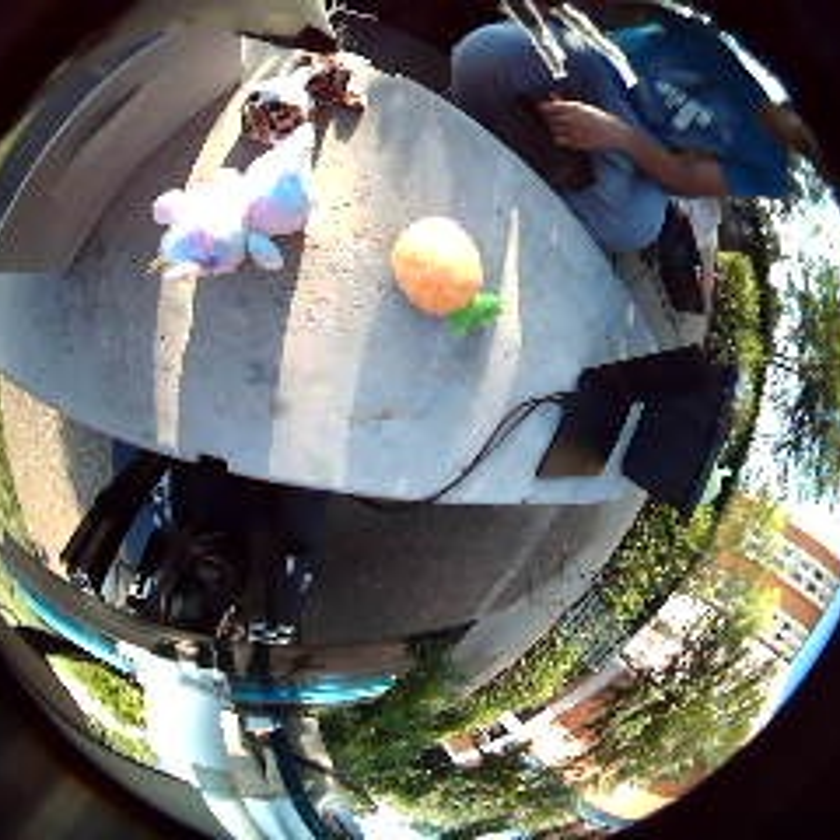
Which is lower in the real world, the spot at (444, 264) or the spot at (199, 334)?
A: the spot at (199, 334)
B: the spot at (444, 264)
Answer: A
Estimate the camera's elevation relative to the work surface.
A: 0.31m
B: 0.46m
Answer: A
